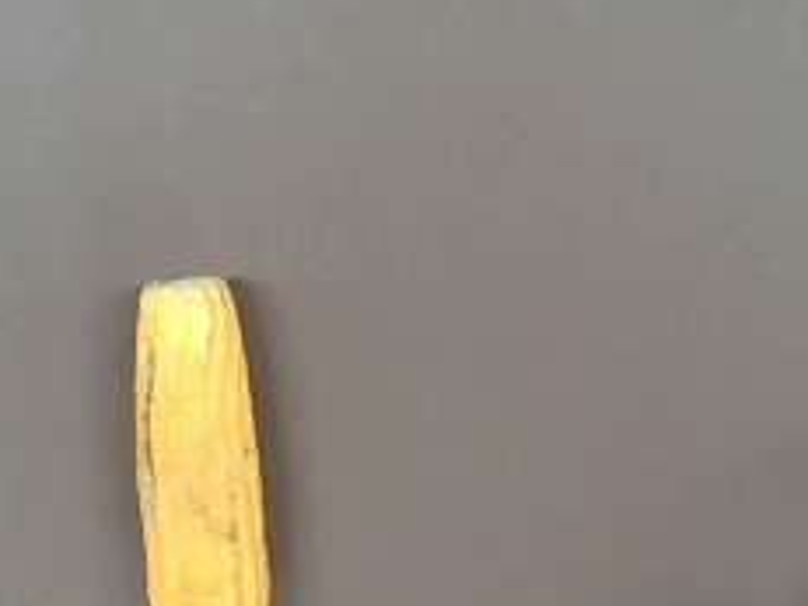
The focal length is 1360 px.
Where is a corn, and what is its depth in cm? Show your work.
Location: (204, 464)
Opposite edges: (134, 474), (263, 462)
Size in pixels = √((263 - 134)² + (474 - 462)²) = 130 px
Real size ≈ 5.2 cm
Distance = focal length · real size / size in pixels = 1360 · 5.2 / 130 = 54.4 cm
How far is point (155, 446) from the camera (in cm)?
54.0
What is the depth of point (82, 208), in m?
0.57
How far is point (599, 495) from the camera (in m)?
0.58
